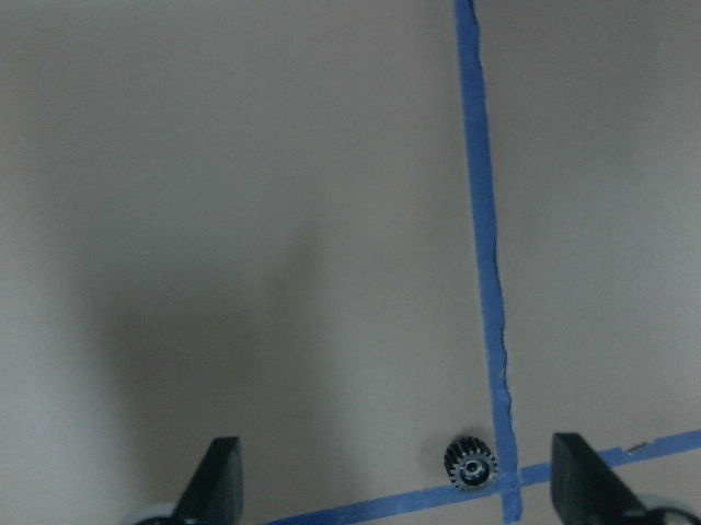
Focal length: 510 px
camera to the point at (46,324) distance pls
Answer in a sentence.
The point at (46,324) appears at a camera distance of 204 mm.
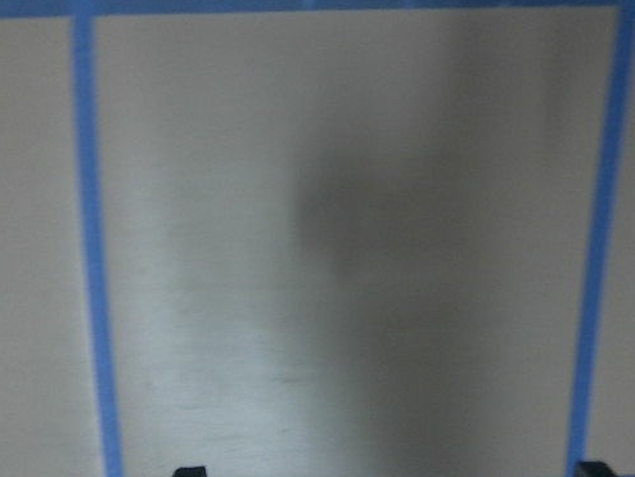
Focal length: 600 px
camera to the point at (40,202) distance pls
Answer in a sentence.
The point at (40,202) appears at a camera distance of 287 mm.
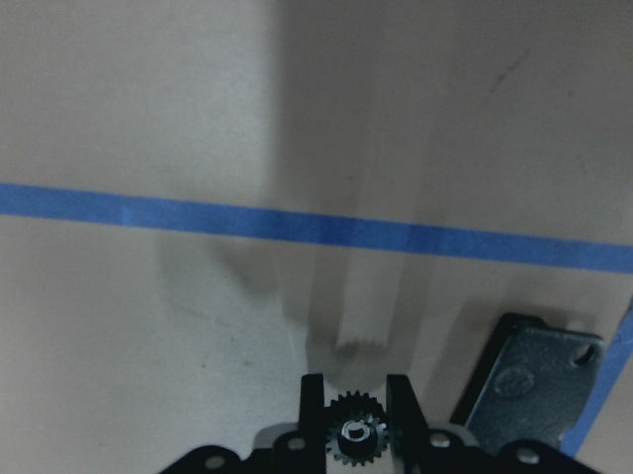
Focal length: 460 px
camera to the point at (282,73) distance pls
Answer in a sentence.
The point at (282,73) appears at a camera distance of 119 mm.
